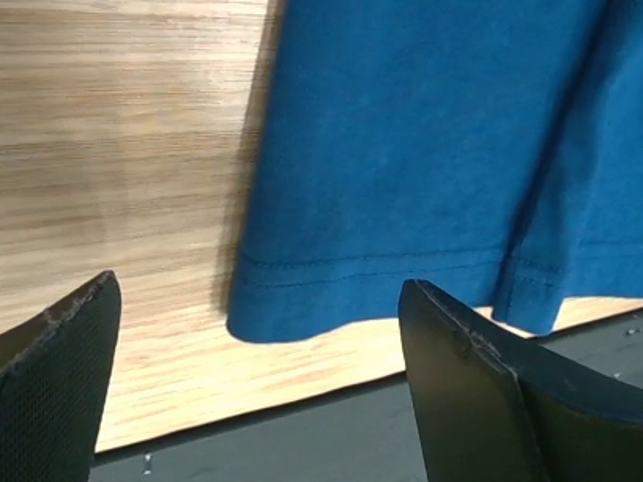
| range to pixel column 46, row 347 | 98 millimeters |
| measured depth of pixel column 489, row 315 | 235 millimeters |
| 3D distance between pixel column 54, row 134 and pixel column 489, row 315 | 166 millimeters |
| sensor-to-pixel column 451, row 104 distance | 184 millimeters |
